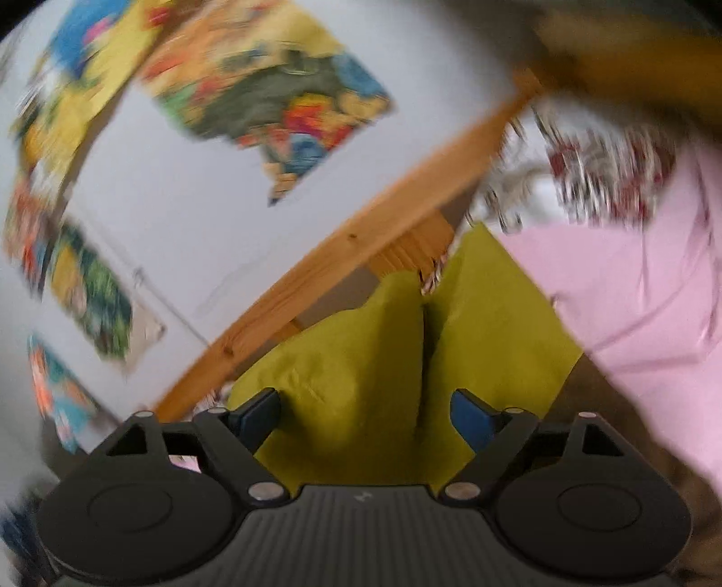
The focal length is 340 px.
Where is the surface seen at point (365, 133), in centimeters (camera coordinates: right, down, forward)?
(0.0, -25.3, 41.9)

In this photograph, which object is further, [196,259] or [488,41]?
[196,259]

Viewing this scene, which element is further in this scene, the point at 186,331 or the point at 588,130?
the point at 186,331

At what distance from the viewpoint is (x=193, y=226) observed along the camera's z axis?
1.635ft

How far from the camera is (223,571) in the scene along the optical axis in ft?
0.113

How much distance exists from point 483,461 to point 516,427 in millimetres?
24

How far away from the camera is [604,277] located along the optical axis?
6.52 inches

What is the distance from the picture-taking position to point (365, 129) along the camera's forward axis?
1.364ft

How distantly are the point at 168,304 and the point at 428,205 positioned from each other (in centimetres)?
50.6

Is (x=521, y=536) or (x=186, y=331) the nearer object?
(x=521, y=536)

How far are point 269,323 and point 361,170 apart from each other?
0.259 meters

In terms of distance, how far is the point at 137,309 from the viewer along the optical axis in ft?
1.915

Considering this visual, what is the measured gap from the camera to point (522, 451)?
0.071m

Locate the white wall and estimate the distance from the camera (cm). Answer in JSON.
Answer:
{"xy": [190, 217], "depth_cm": 49.1}

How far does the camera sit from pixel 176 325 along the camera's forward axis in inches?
23.39

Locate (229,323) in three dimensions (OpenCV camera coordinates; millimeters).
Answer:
(-248, 14, 580)

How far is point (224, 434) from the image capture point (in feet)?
0.257

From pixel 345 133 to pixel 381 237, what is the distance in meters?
0.163

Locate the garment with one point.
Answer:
(361,361)
